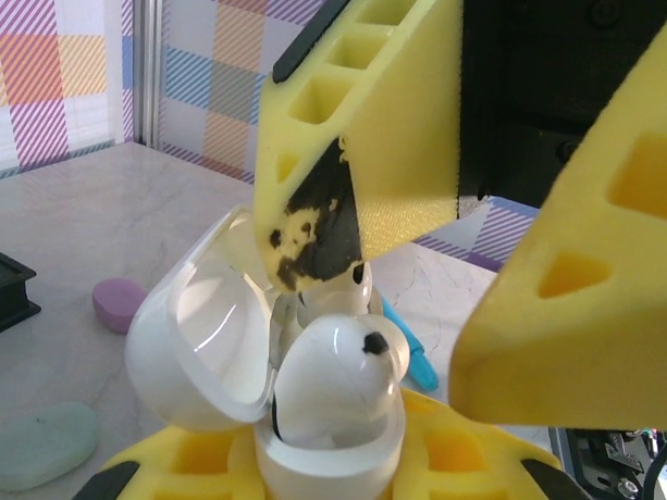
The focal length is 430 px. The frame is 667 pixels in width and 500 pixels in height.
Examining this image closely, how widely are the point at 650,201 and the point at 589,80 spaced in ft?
0.199

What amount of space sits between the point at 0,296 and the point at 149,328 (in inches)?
14.93

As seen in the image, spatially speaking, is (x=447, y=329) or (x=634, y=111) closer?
(x=634, y=111)

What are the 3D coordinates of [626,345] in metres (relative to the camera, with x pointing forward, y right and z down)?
(0.038, 0.026, 0.008)

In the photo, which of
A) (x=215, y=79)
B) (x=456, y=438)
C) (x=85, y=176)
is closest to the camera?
(x=456, y=438)

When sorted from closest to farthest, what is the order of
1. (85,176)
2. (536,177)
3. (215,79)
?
(536,177)
(85,176)
(215,79)

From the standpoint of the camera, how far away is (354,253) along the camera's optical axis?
3.09 inches

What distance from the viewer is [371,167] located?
0.241 ft

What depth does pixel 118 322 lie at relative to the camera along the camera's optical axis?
0.365 meters

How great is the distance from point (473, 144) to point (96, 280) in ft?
1.404

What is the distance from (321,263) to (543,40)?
0.234 feet

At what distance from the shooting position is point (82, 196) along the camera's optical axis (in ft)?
1.834

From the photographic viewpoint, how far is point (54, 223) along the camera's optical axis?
0.492m

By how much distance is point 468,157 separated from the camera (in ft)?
0.335

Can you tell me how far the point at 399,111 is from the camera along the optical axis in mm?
74

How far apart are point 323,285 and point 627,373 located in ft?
0.170

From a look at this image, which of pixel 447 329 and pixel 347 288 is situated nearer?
pixel 347 288

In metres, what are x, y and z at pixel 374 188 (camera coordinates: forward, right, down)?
(0.076, 0.007, -0.011)

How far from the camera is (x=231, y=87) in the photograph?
2.451 ft

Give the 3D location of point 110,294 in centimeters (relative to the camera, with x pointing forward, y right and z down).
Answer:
(37.9, -20.2, 4.0)

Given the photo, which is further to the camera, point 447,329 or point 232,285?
point 447,329

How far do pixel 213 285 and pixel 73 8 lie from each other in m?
0.734

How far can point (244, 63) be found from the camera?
0.723m
